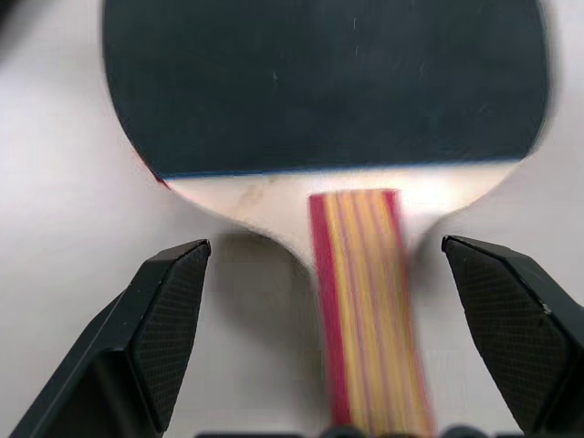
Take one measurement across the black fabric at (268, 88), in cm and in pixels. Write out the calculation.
Real size ≈ 14.1 cm
Edges: (109, 88), (547, 88)
Size in the image = 547 − 109 = 438 px
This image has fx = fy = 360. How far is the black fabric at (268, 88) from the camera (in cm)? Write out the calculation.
Depth = focal length × real size ÷ size in the image = 360 × 14.1 ÷ 438 = 11.6 cm
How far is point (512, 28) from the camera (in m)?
0.122
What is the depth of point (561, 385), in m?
0.061
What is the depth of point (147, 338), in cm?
6.3
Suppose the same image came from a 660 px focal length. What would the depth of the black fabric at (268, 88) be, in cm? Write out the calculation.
Depth = focal length × real size ÷ size in the image = 660 × 14.1 ÷ 438 = 21.2 cm
